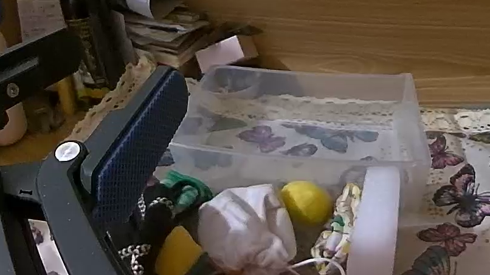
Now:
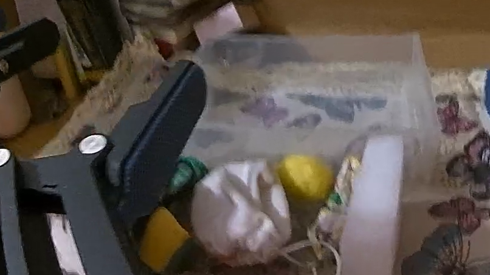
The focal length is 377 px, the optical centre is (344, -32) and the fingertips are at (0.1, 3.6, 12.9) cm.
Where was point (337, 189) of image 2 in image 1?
[338, 212]
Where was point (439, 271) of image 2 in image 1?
out of view
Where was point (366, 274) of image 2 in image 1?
out of view
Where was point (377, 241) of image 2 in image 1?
[379, 259]
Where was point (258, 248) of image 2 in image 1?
[266, 264]
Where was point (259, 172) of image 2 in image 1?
[265, 195]
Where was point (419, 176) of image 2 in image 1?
[408, 204]
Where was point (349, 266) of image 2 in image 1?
out of view
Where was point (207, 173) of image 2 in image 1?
[212, 194]
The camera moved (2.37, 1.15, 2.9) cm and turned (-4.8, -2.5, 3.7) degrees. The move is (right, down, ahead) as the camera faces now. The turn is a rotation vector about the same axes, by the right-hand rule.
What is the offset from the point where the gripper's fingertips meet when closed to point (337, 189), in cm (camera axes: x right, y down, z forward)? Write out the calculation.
Same point in image 1: (338, 212)
Lens distortion: too large to triangulate
Estimated depth ~ 23.1 cm
Right of the camera ~ -0.4 cm
Down from the camera ~ 15.4 cm
From the fingertips = (right, down, depth) - fingertips = (-0.4, 15.4, 23.1) - (0.1, 3.6, 12.9) = (-0.5, 11.8, 10.2) cm
Between the fingers? no
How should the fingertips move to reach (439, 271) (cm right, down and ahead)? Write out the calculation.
Same point in image 1: out of view, so can't triangulate
Estimated depth ~ 19.7 cm
Right of the camera ~ 6.8 cm
Down from the camera ~ 21.6 cm
From the fingertips = (right, down, depth) - fingertips = (6.8, 21.6, 19.7) - (0.1, 3.6, 12.9) = (6.7, 18.0, 6.8) cm
Between the fingers? no
